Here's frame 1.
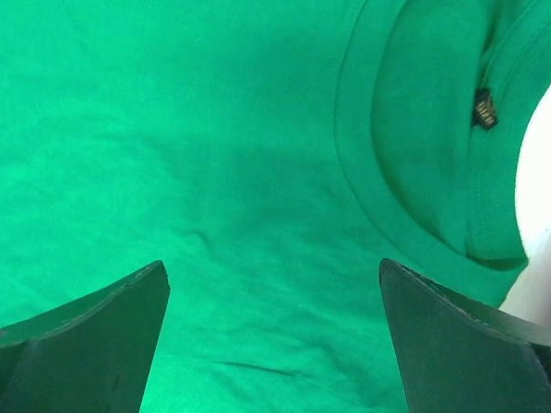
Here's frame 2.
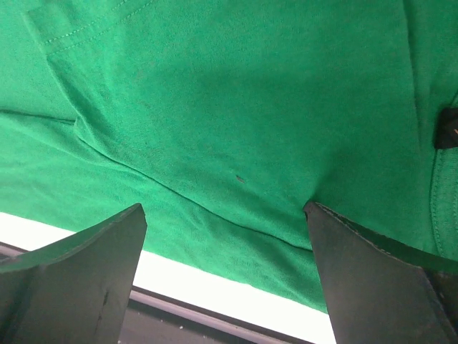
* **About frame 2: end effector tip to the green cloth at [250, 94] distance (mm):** 60
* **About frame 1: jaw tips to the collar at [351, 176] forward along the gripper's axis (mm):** 61
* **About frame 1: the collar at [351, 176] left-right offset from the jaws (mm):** right 40
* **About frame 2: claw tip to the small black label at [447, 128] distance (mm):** 106
